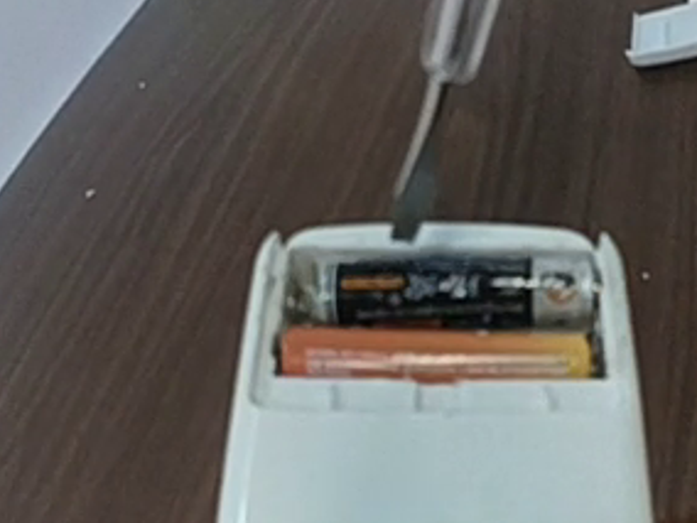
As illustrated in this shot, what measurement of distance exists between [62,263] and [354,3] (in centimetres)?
21.7

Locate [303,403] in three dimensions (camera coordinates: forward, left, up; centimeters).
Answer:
(10.5, 0.6, -1.8)

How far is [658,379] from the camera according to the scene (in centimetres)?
19.4

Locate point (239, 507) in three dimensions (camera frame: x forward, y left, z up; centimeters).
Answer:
(9.6, 1.3, -2.9)

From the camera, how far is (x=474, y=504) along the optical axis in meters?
0.093

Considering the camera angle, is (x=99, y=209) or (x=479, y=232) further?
(x=99, y=209)

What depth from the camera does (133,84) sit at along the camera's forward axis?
57.9 centimetres

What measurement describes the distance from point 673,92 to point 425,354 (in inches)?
7.46

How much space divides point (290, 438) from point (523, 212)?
0.575 ft

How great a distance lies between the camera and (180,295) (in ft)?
1.133

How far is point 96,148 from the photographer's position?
1.746 ft

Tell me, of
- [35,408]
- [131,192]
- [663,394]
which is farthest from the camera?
[131,192]

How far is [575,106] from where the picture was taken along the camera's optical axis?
0.923 feet

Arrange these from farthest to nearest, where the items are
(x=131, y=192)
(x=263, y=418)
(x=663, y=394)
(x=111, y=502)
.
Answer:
(x=131, y=192)
(x=111, y=502)
(x=663, y=394)
(x=263, y=418)

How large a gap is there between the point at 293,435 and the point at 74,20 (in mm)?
707

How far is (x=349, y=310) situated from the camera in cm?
12.0

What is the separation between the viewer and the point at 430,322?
4.64 inches

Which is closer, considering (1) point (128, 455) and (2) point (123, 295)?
(1) point (128, 455)

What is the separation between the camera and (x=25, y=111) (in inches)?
26.49

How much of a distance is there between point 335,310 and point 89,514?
0.209 meters

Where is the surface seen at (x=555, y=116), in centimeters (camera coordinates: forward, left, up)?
(28.4, -7.3, 5.1)

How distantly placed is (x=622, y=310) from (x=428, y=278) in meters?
0.028

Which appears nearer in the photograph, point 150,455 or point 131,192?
point 150,455
